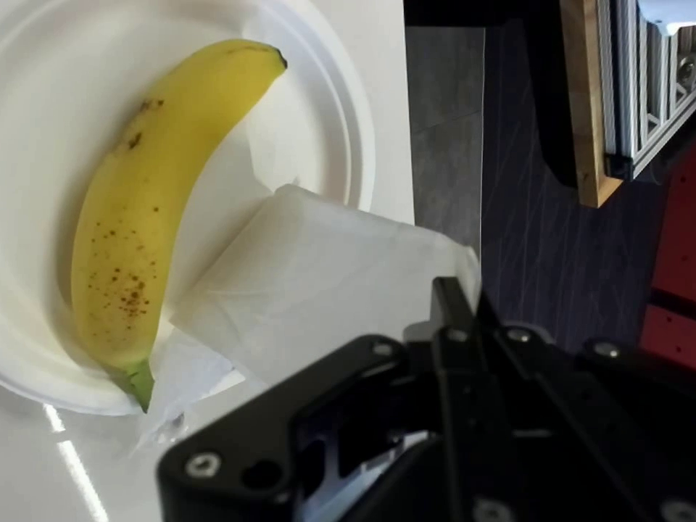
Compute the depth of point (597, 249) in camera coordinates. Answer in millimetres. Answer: 2521 mm or so.
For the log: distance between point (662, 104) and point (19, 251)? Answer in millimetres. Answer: Just about 749 mm.
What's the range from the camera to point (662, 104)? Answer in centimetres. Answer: I'd estimate 69.3 cm.
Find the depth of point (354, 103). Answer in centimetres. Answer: I'd say 29.6 cm.
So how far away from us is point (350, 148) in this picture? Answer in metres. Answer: Its depth is about 0.311 m.
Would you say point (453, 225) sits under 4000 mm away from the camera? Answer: yes
